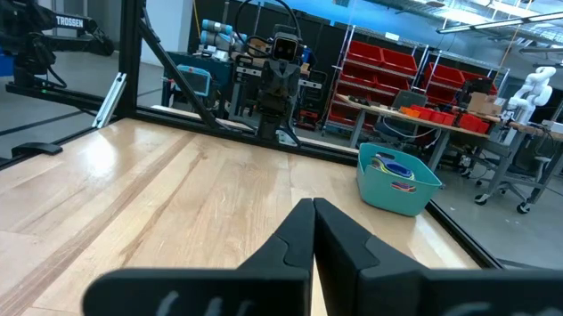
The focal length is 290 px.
depth to the spot at pixel <512, 233>:
2.6 m
depth to the spot at pixel <152, 157>:
0.5 m
depth to the spot at pixel <261, 130>:
0.7 m
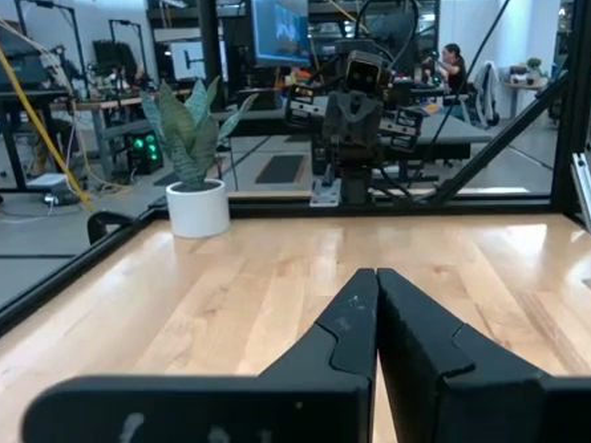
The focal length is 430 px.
depth to the spot at pixel <17, 122>:
4.1 m
depth to the spot at pixel <278, 85>:
1.2 m
depth to the spot at pixel <149, 315>:
0.5 m
